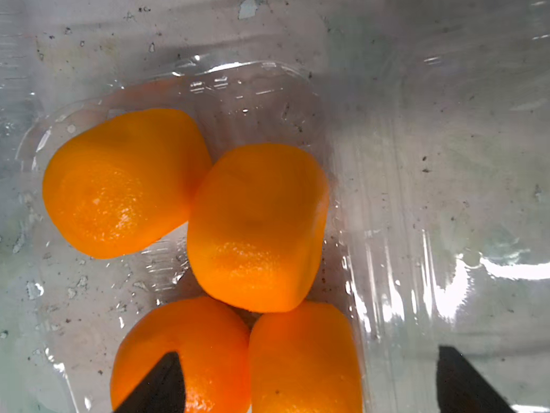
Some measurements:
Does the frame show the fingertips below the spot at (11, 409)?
No.
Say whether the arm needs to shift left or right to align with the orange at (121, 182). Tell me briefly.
left
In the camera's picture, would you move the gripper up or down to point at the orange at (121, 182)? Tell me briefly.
Direction: up.
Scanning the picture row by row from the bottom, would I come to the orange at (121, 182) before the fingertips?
No.
